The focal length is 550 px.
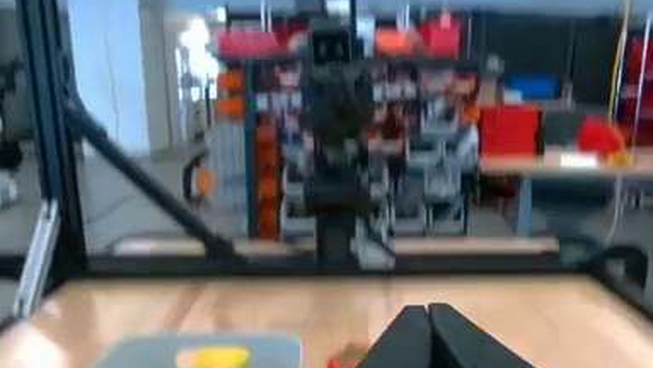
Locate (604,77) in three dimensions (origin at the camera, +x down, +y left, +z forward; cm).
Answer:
(-75.1, -196.2, 379.2)

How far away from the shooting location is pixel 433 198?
231.5 centimetres

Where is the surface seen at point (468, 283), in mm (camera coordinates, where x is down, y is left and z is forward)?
(133, -190, 714)

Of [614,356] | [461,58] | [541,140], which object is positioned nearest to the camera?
[614,356]

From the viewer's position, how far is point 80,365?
1.679 feet

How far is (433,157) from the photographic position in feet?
7.304

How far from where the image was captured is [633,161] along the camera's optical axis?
238.6 cm

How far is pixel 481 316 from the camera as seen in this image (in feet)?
2.018

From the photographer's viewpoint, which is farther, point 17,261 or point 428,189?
point 428,189

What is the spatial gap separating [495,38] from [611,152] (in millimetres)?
1641

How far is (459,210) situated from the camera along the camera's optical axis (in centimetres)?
234.7

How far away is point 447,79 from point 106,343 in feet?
6.203

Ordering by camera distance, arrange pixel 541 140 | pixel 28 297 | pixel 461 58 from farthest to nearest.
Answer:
pixel 541 140 > pixel 461 58 > pixel 28 297

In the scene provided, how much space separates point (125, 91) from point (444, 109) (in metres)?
3.581

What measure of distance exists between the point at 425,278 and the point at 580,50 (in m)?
3.622

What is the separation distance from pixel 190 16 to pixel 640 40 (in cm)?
357.2

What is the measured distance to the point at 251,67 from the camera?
2.481 metres

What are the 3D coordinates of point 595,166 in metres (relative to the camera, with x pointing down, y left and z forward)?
(-0.078, -1.158, 2.283)

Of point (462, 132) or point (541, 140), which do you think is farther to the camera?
point (541, 140)

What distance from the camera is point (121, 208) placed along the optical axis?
3.926 metres

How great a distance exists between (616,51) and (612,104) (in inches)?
15.62

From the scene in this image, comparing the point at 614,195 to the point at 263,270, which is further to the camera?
the point at 614,195

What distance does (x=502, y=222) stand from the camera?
11.609ft
